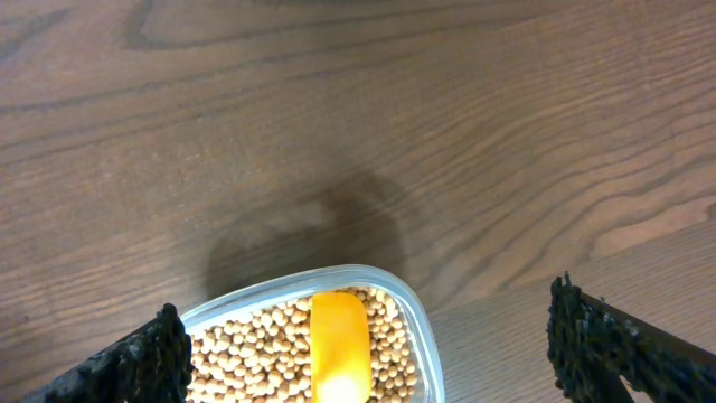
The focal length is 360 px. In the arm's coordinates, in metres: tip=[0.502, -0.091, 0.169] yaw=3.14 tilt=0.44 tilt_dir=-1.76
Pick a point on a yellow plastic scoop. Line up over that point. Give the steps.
Yellow plastic scoop: pixel (339, 318)
Spot straight below the gripper: (334, 247)
Offset right in the picture ≈ 0.001 m
Offset up in the picture ≈ -0.029 m
Picture right, in the arm's axes = (cos(yaw), sin(yaw)) = (cos(3.14), sin(3.14)) = (-1.000, 0.002)
Picture up, in the arm's axes = (-sin(yaw), cos(yaw)) = (-0.002, -1.000)
Move = offset right × picture right + offset up × picture up = 0.001 × (-1.000, 0.002) + (-0.029) × (-0.002, -1.000) = (-0.001, 0.029) m
Goal = tip + move = (0.502, -0.091) + (-0.001, 0.029) = (0.501, -0.062) m
Distance to move = √((-0.001)² + 0.029²) = 0.029 m
Lined up before moving (within 0.02 m)? 0.029 ≥ 0.02, so no
